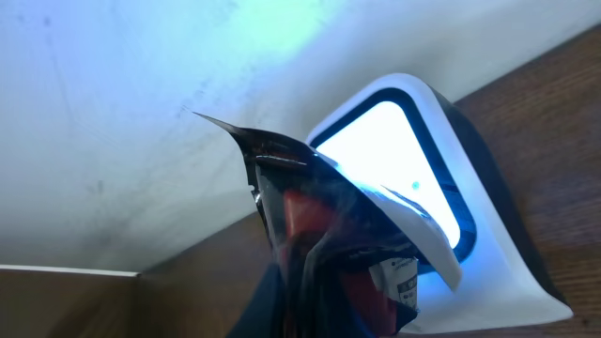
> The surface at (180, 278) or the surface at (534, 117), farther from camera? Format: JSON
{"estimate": "surface at (180, 278)"}
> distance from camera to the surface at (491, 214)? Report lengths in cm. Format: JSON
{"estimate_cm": 11.5}
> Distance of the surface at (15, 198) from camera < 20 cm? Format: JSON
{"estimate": false}
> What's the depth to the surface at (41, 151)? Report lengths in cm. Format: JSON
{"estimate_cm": 26.2}
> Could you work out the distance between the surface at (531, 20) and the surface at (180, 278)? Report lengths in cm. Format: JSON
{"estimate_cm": 56.2}
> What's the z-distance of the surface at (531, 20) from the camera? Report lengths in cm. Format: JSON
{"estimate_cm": 16.4}
